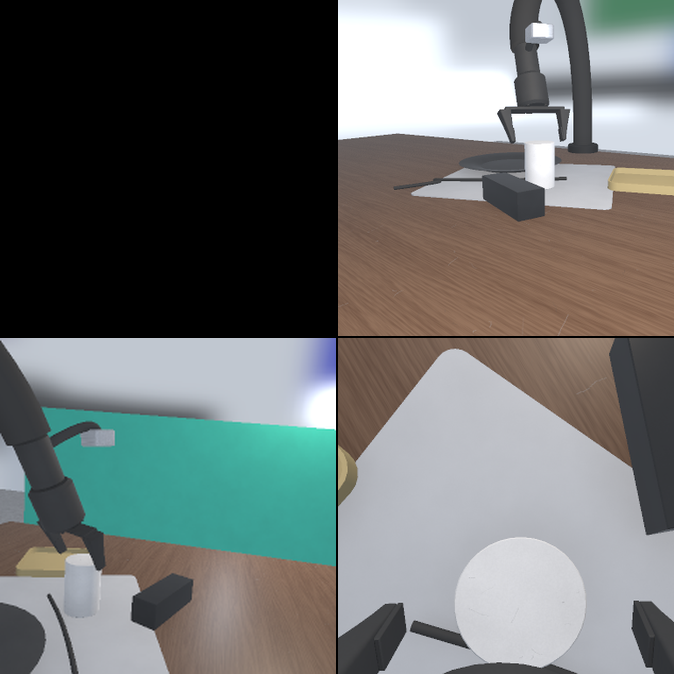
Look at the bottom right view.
Of the cylinder located at (520, 603) and the block located at (673, 422), the lower depth value goes to the cylinder.
The estimated depth of the spot at (625, 622) from the camera is 24.0 cm.
The picture puts the spot at (598, 573) at a depth of 24.6 cm.
The camera is separated from the spot at (453, 422) by 26.5 cm.
The spot at (351, 507) lies at roughly 26.1 cm from the camera.
From the lens, the spot at (613, 388) is about 26.6 cm away.
Relative to the camera, the spot at (602, 655) sits at a depth of 23.8 cm.
Relative to the camera, the spot at (601, 646) sits at a depth of 23.9 cm.
